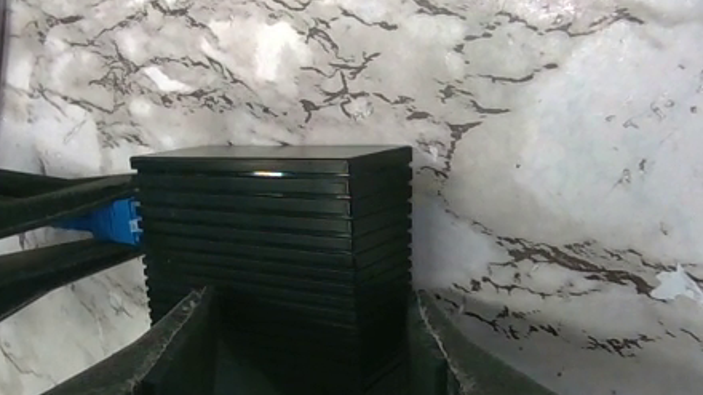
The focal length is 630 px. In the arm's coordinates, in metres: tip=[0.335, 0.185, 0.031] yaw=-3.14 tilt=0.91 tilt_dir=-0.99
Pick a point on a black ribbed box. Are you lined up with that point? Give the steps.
Black ribbed box: pixel (297, 232)
Going straight down, the gripper lands at: (315, 304)
Offset right in the image ≈ 0.005 m (as if seen from straight overhead; perspective puts the point's pixel left of the landing spot)
Offset up in the image ≈ 0.019 m
Image right, in the arm's axes = (cos(yaw), sin(yaw)) = (cos(-3.14), sin(-3.14)) = (-1.000, -0.002)
Image up, in the arm's axes = (-sin(yaw), cos(yaw)) = (0.002, -1.000)
Move = offset right * image right + offset up * image up = 0.005 * (-1.000, -0.002) + 0.019 * (0.002, -1.000) = (-0.005, -0.019) m
Goal = tip + move = (0.335, 0.185) + (-0.005, -0.019) = (0.330, 0.166) m
Length of the move = sqrt((-0.005)^2 + (-0.019)^2) = 0.01965 m
Lined up (within 0.02 m)? 0.01965 < 0.02, so yes
